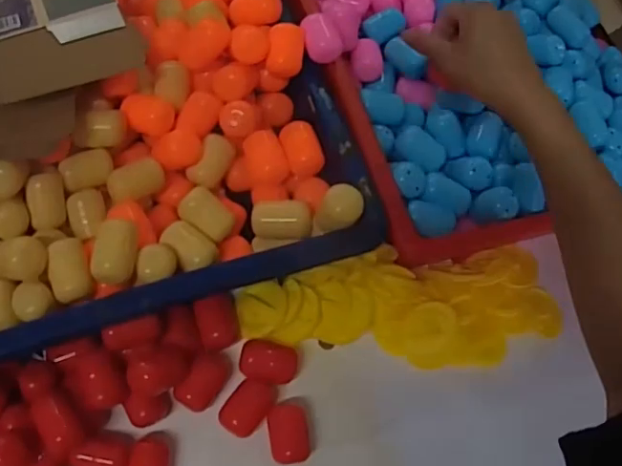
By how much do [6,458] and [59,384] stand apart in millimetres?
73

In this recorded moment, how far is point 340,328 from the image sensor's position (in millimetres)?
472

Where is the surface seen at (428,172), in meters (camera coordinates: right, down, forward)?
(0.101, -0.054, 0.500)

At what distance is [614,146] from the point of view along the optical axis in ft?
1.615

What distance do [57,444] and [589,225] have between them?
0.387 meters

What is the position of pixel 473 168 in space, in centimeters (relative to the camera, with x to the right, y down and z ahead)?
(14.0, -5.8, 49.6)

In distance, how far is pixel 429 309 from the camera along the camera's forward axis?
1.554 feet

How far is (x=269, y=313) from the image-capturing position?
46.6 centimetres

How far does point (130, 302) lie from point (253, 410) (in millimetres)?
126

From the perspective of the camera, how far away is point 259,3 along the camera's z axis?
0.511 meters

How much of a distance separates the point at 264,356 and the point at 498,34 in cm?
29.6

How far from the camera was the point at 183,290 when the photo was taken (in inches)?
16.36

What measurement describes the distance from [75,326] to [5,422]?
0.098 metres

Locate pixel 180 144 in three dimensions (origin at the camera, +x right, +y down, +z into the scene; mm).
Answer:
(-106, -74, 471)

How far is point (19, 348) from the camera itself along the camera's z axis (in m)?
0.376

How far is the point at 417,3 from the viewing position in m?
0.571

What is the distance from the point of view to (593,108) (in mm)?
502
